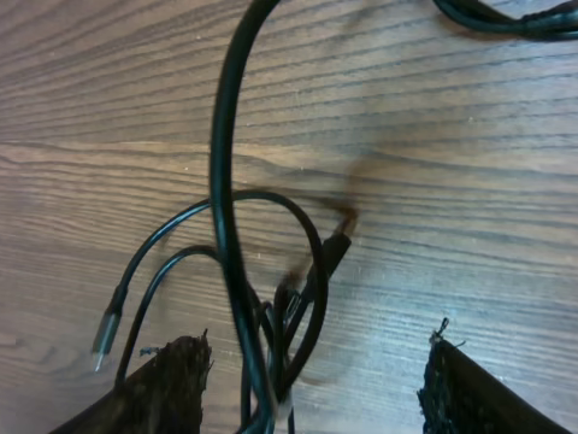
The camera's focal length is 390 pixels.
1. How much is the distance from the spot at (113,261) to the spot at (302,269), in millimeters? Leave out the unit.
138
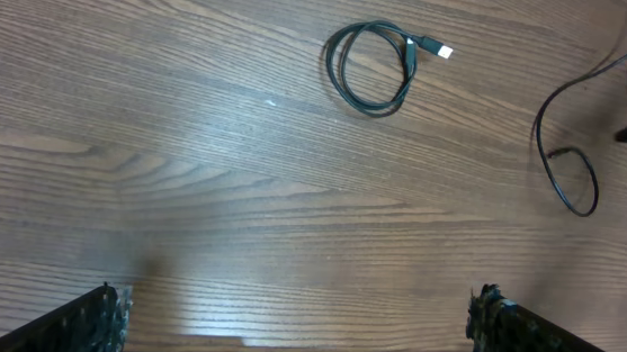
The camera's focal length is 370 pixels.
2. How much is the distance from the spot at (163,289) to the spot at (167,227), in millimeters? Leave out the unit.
66
